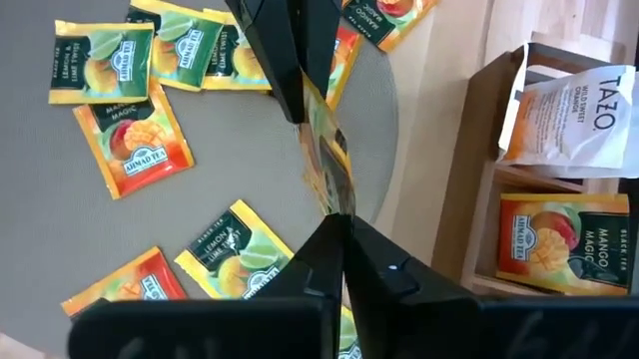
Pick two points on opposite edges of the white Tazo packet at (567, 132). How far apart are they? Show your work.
Real size ≈ 6.1 cm
Endpoints: (566, 167), (569, 76)
Size in the image = sqrt((569 - 566)^2 + (167 - 76)^2) = 91 px
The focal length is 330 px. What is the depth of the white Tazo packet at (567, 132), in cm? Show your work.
Depth = focal length * real size / size in the image = 330 * 6.1 / 91 = 22.1 cm
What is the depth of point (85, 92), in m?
0.245
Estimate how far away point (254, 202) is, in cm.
25.0
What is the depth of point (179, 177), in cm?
24.7
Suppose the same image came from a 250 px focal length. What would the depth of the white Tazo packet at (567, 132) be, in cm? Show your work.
Depth = focal length * real size / size in the image = 250 * 6.1 / 91 = 16.8 cm
